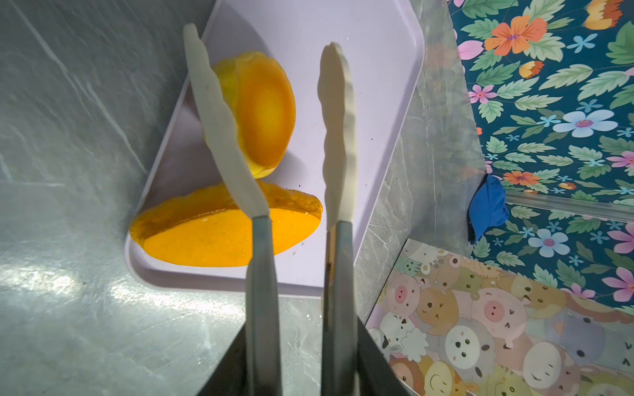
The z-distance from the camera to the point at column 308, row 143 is 241 millimeters.
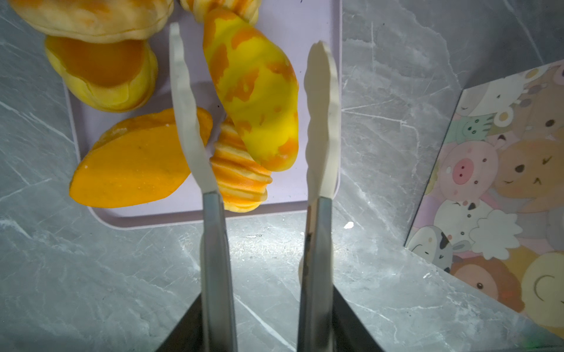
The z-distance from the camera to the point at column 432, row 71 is 245 millimeters.
